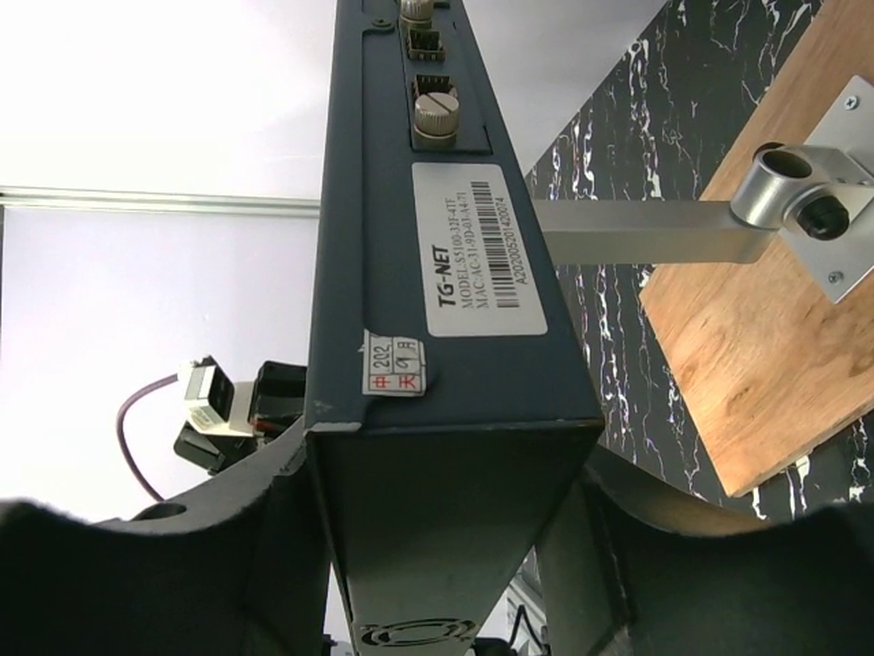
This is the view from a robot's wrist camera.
For which would a laser rangefinder at the camera measure a shorter light flight time: the white label at (481, 287) or the port at (424, 41)?
=> the white label
For the white label at (481, 287) and the port at (424, 41) to be equally far from the camera by moving only the white label at (481, 287), should the white label at (481, 287) go away from the camera or toward the camera?
=> away from the camera
